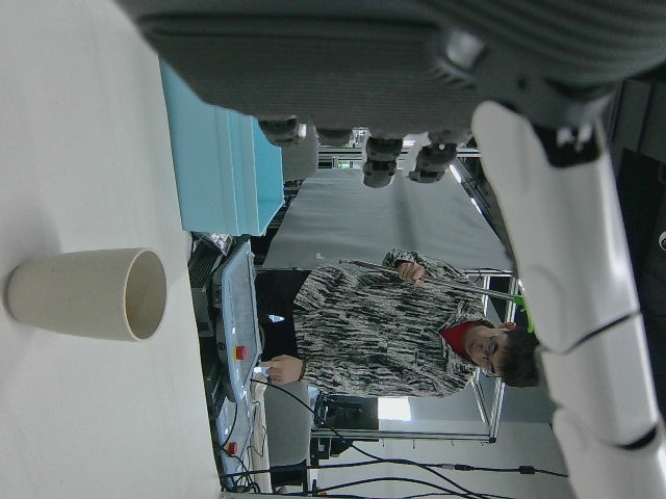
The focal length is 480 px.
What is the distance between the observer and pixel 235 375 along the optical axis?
98.0 centimetres

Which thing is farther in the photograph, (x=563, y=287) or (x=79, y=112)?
(x=79, y=112)

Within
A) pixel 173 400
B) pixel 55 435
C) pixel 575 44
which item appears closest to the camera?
pixel 575 44

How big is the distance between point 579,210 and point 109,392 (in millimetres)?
565

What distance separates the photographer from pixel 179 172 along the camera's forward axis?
70.8 centimetres

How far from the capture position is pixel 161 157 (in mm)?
662

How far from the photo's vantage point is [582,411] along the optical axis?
127 millimetres

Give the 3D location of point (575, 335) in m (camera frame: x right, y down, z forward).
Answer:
(0.053, 0.019, 0.105)

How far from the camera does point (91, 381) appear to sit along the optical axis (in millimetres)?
502

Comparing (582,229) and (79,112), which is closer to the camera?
(582,229)

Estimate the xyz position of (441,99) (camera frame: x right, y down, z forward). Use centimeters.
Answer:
(1.8, -2.6, 8.3)

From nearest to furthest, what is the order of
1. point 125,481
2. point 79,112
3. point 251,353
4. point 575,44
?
1. point 575,44
2. point 79,112
3. point 125,481
4. point 251,353

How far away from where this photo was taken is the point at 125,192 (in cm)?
56.8

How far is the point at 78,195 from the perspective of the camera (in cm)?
47.5

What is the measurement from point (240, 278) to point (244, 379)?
0.223 metres

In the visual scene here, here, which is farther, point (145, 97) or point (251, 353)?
point (251, 353)

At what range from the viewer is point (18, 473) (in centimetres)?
39.8

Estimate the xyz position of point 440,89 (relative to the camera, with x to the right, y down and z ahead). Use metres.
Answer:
(0.018, -0.027, 0.081)

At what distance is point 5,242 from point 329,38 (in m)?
0.405

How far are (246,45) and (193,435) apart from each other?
0.825m

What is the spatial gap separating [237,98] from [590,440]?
0.130 m

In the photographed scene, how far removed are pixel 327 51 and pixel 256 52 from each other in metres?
0.011

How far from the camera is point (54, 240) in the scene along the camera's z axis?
0.441 m
